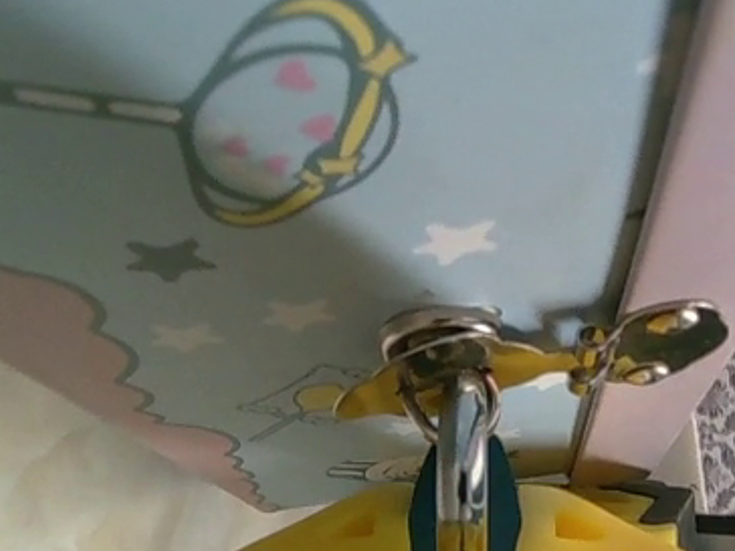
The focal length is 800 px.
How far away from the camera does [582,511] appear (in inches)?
3.31

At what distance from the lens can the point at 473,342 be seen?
0.075 m

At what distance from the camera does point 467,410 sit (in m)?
0.074

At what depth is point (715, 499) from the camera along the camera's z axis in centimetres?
59.5

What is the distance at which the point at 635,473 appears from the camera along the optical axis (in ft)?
0.456

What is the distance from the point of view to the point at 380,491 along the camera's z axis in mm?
92

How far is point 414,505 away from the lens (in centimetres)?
8.7

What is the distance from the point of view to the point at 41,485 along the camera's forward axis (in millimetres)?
149
